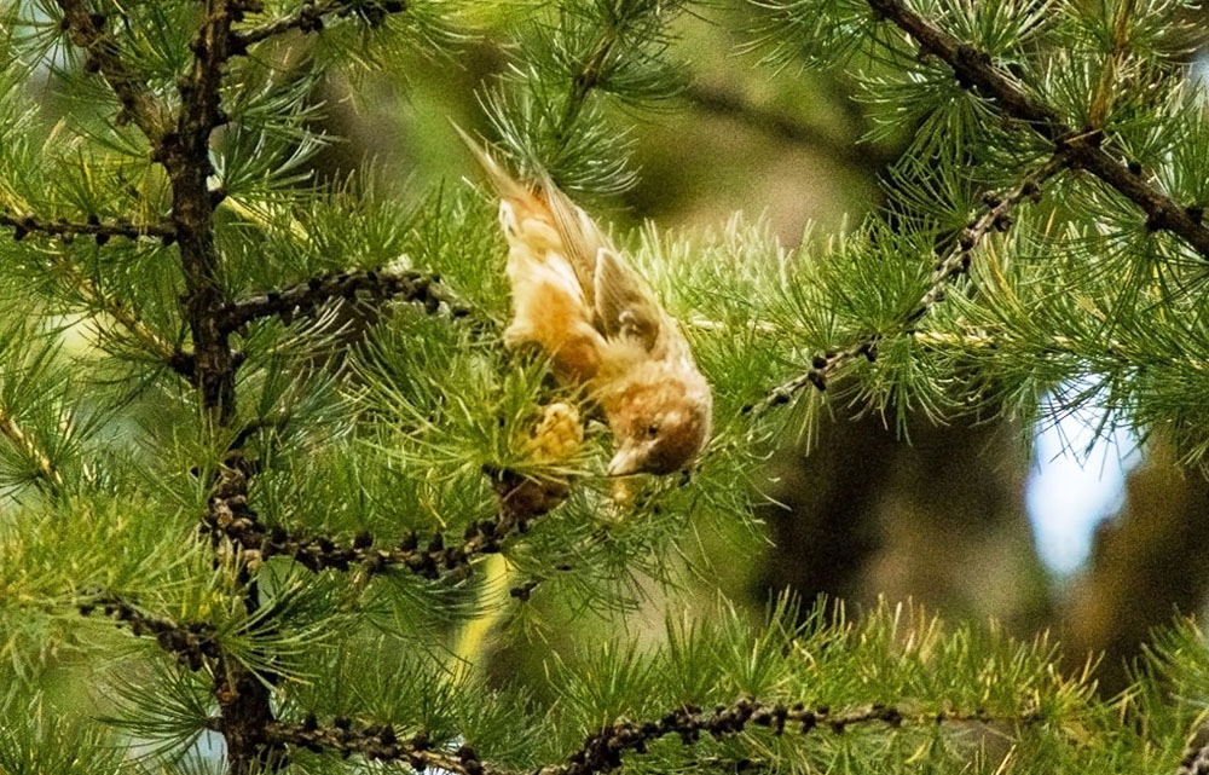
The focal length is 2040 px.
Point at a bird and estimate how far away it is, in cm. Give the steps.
Position in the image: (600, 325)
Edges: (455, 125), (689, 463)
Span in the image = √((689 - 455)² + (463 - 125)²) = 411 px
Actual span ≈ 15.0 cm
Distance = focal length × actual span / span in the image = 2040 × 15.0 / 411 = 74.5 cm
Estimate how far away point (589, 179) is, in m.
0.872
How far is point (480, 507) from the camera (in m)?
0.715
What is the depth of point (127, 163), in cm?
78.6
